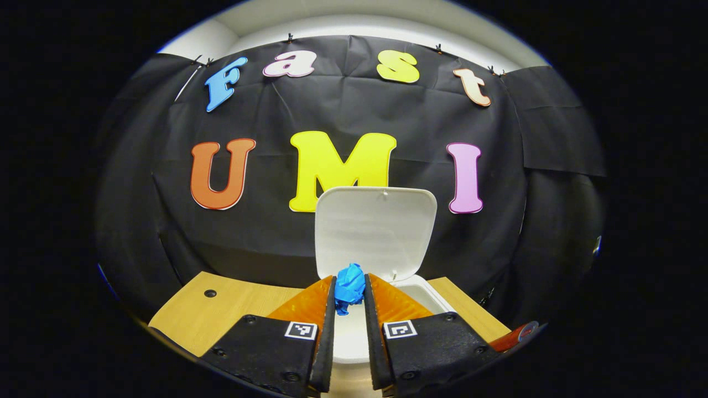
- How far would I have to move to get from the surface at (272, 165) to the surface at (253, 222) in a straight line (inches)? Round it. Don't use digits.
- Eight inches.
- How far would I have to move to get from the surface at (332, 221) to the surface at (480, 244) in a straight line (inches)? Round it. Don't use digits.
- Twenty-seven inches.
- How far would I have to move to get from the surface at (411, 204) to the surface at (490, 157) in a straight line (inches)? Round it. Don't use digits.
- Twenty-four inches.
- How far from the camera would you say the surface at (253, 222) is (inches)? Round it. Don't use digits.
- Twenty inches.
- Estimate the camera's range to the surface at (490, 157). Answer in inches. Round it. Don't use digits.
- Twenty-one inches.
- closer to camera: the surface at (332, 221) or the surface at (480, 244)?
- The surface at (332, 221).
- Camera distance of the surface at (272, 165) (inches)? Round it. Don't use digits.
- Twenty inches.
- Does the surface at (411, 204) lie farther from the camera than the surface at (338, 135)? (yes/no)
- No.
